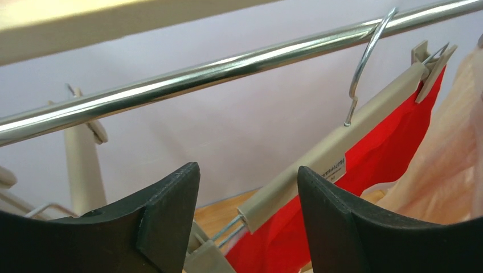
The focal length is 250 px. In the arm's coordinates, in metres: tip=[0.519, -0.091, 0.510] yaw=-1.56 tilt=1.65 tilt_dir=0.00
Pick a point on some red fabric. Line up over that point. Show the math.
Red fabric: pixel (270, 251)
Going straight down, the gripper lands at: (244, 169)
Offset right in the image ≈ 0.012 m
Offset up in the image ≈ -0.019 m
Image right, in the arm's axes = (cos(yaw), sin(yaw)) = (cos(-1.56), sin(-1.56)) = (0.011, -1.000)
Image up, in the arm's axes = (-sin(yaw), cos(yaw)) = (1.000, 0.011)
Move = offset right · image right + offset up · image up = 0.012 · (0.011, -1.000) + (-0.019) · (1.000, 0.011) = (-0.019, -0.012) m
New position = tip + move = (0.519, -0.091) + (-0.019, -0.012) = (0.500, -0.103) m
Distance to move = √((-0.019)² + (-0.012)²) = 0.022 m
Already lined up (within 0.02 m)? 0.022 ≥ 0.02, so no
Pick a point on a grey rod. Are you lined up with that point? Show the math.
Grey rod: pixel (32, 123)
Going straight down, the gripper lands at: (244, 169)
Offset right in the image ≈ -0.068 m
Offset up in the image ≈ -0.029 m (measured in the arm's xy plane; from this camera angle, the point appears above the landing spot)
Image right, in the arm's axes = (cos(yaw), sin(yaw)) = (cos(-1.56), sin(-1.56)) = (0.011, -1.000)
Image up, in the arm's axes = (-sin(yaw), cos(yaw)) = (1.000, 0.011)
Move = offset right · image right + offset up · image up = -0.068 · (0.011, -1.000) + (-0.029) · (1.000, 0.011) = (-0.030, 0.068) m
New position = tip + move = (0.519, -0.091) + (-0.030, 0.068) = (0.489, -0.023) m
Distance to move = √((-0.030)² + 0.068²) = 0.074 m
Lined up (within 0.02 m)? 0.074 ≥ 0.02, so no
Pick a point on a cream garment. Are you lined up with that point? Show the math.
Cream garment: pixel (435, 195)
Going straight down, the gripper lands at: (244, 169)
Offset right in the image ≈ 0.186 m
Offset up in the image ≈ 0.049 m (measured in the arm's xy plane; from this camera angle, the point appears below the landing spot)
Image right, in the arm's axes = (cos(yaw), sin(yaw)) = (cos(-1.56), sin(-1.56)) = (0.011, -1.000)
Image up, in the arm's axes = (-sin(yaw), cos(yaw)) = (1.000, 0.011)
Move = offset right · image right + offset up · image up = 0.186 · (0.011, -1.000) + 0.049 · (1.000, 0.011) = (0.051, -0.185) m
New position = tip + move = (0.519, -0.091) + (0.051, -0.185) = (0.570, -0.276) m
Distance to move = √(0.051² + (-0.185)²) = 0.192 m
Lined up (within 0.02 m)? 0.192 ≥ 0.02, so no
